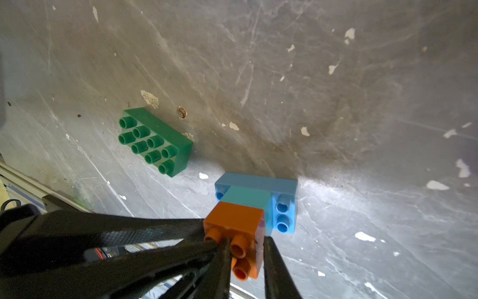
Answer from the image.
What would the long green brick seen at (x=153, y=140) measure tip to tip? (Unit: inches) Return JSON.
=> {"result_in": 2.5}
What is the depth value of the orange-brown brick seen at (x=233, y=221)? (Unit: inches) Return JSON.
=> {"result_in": 3.5}
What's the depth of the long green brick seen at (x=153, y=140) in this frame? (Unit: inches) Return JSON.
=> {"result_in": 5.1}
